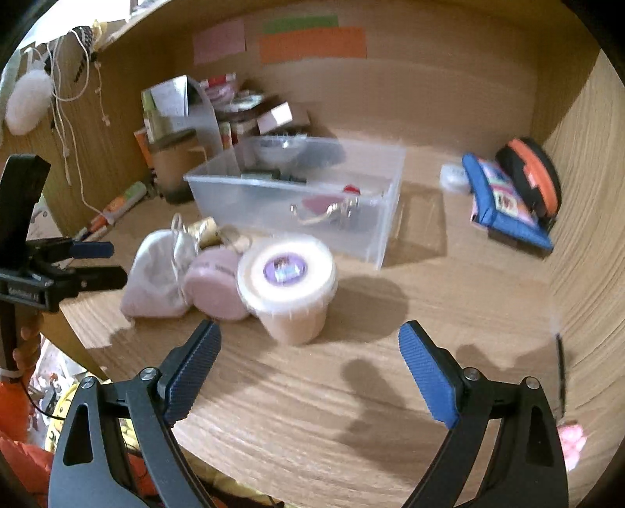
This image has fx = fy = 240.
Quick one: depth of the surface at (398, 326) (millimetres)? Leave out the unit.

188

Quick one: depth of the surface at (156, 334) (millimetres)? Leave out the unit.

189

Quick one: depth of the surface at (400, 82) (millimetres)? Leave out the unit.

305

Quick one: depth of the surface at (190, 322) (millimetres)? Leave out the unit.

200

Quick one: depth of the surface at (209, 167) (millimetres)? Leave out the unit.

301

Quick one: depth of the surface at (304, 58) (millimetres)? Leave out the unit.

326

